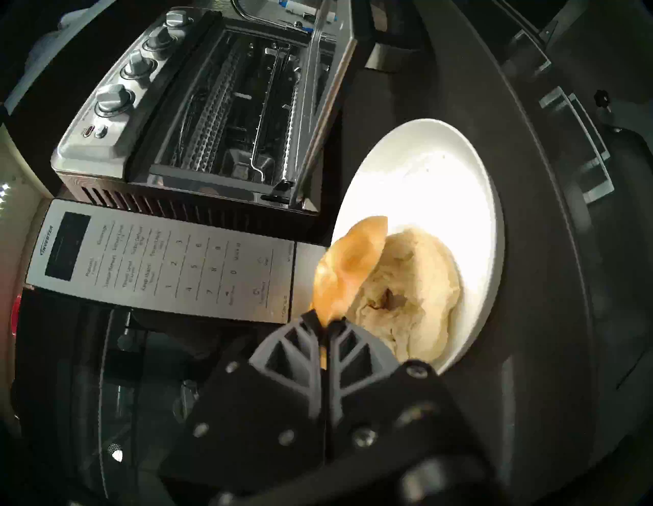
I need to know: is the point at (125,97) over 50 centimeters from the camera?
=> Nope.
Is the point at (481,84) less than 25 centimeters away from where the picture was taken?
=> Yep.
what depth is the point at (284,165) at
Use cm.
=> 39.0 centimeters or so.
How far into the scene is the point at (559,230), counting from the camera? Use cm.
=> Depth: 8.4 centimeters.
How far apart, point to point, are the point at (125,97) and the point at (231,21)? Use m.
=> Roughly 0.291 meters in a straight line.
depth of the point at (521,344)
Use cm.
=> Roughly 9.1 centimeters.
